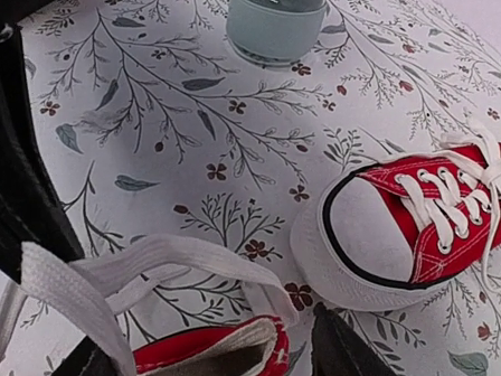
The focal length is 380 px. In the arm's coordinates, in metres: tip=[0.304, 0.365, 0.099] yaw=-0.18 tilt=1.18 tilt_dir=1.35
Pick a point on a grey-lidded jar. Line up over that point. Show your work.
Grey-lidded jar: pixel (277, 7)
Going straight down, the gripper lands at: (200, 371)
Gap right in the picture ≈ 0.052 m
Gap up in the picture ≈ 0.234 m
Picture right, in the arm's axes = (cos(yaw), sin(yaw)) = (cos(-0.18), sin(-0.18)) = (0.984, -0.179)
Picture up, in the arm's axes = (-sin(yaw), cos(yaw)) = (0.179, 0.984)
Move = gap right × picture right + gap up × picture up = 0.052 × (0.984, -0.179) + 0.234 × (0.179, 0.984) = (0.093, 0.221) m
Goal = tip + move = (0.304, 0.365) + (0.093, 0.221) = (0.397, 0.586) m
Length of the move = √(0.093² + 0.221²) = 0.240 m
Already lined up (within 0.02 m)? 0.240 ≥ 0.02, so no
